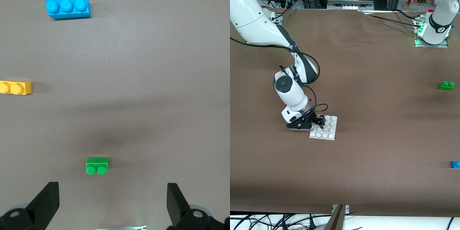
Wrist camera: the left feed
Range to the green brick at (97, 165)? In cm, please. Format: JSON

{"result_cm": 54.8}

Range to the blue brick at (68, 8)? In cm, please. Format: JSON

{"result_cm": 42.3}

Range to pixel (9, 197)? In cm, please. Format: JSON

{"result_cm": 61.1}

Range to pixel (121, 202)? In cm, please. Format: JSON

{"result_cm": 61.8}

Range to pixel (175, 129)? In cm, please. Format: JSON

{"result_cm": 55.2}

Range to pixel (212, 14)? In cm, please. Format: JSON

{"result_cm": 47.0}

